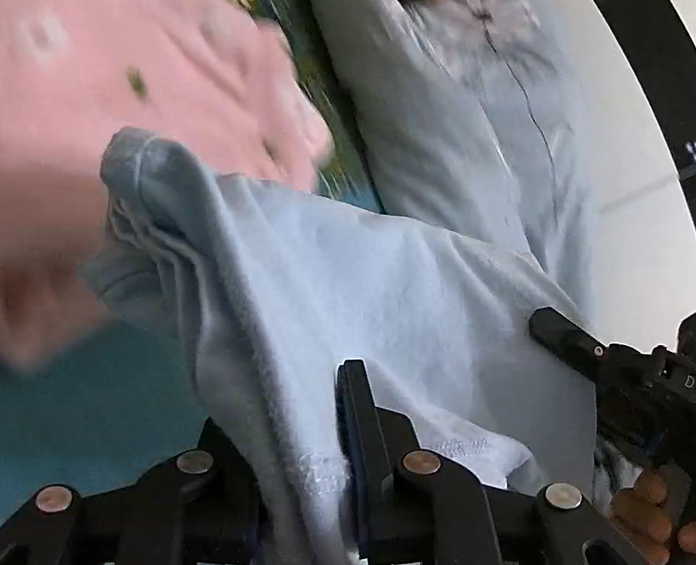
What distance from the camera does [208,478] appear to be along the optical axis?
7.7cm

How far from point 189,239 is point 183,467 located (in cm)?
5.3

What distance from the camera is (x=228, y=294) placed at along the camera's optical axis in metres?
0.099

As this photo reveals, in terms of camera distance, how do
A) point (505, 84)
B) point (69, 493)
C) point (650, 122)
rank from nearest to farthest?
point (69, 493) → point (505, 84) → point (650, 122)

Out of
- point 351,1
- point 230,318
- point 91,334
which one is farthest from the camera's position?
point 351,1

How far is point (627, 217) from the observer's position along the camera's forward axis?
1.560m

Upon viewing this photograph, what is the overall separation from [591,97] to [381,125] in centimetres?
151.5

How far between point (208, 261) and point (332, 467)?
5.3cm

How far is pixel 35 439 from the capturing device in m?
0.198

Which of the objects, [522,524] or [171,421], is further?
[171,421]

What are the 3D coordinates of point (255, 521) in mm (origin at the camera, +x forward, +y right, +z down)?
(73, -15, 42)

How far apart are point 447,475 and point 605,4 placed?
2084 millimetres

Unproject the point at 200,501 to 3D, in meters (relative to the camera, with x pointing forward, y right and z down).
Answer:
(0.075, -0.026, 0.040)

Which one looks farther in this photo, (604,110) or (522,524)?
(604,110)

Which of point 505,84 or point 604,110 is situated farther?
point 604,110

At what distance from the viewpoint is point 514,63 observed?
863 mm

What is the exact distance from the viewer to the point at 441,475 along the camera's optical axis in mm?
79

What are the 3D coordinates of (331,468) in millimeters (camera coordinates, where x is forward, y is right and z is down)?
(83, -3, 35)

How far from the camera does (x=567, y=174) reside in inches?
36.77

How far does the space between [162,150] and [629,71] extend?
2014 mm

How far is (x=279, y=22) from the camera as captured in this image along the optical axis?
538 mm

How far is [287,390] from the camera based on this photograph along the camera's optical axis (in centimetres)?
8.9

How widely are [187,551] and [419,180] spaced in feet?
1.826
